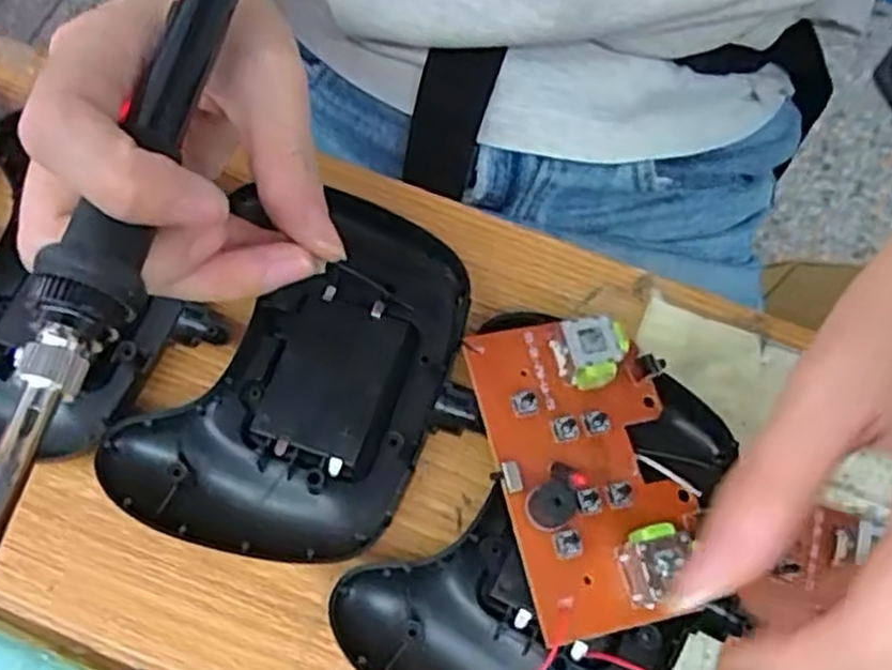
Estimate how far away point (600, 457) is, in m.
0.229
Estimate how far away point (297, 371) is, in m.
0.255
